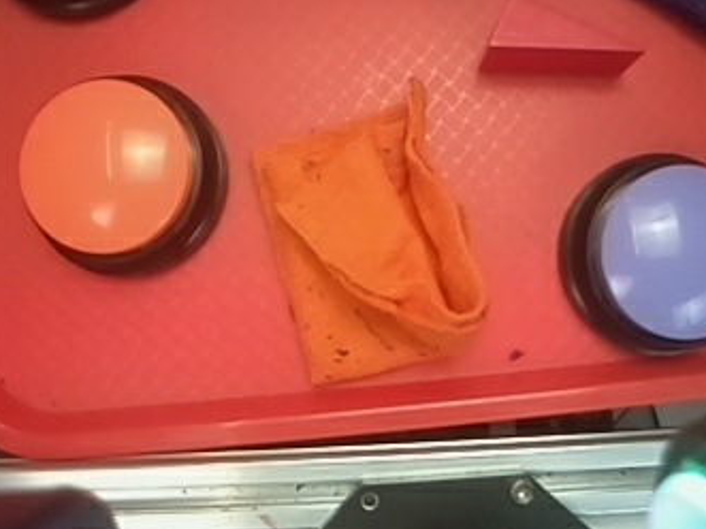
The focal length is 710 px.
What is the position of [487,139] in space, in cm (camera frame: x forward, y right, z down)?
(30.9, 5.9, -5.5)

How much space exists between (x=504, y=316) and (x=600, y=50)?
0.119 meters

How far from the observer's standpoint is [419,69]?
0.313 m

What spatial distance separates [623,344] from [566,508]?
76 millimetres

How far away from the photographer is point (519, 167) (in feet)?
1.011

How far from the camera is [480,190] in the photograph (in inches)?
12.11

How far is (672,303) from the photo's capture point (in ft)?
0.890

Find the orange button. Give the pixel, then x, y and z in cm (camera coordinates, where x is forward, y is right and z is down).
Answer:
[116, 169], at (28.3, -9.4, -3.8)

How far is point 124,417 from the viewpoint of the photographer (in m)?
0.303

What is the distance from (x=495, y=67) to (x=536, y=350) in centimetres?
12.5

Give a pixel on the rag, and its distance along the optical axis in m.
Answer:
(367, 246), 0.281 m

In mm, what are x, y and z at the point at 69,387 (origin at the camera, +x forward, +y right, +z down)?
(309, -124, 53)

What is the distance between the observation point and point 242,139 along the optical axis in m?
0.313

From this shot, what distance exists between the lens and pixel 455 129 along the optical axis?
31.0cm

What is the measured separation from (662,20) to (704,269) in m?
0.122

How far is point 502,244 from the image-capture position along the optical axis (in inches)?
12.04
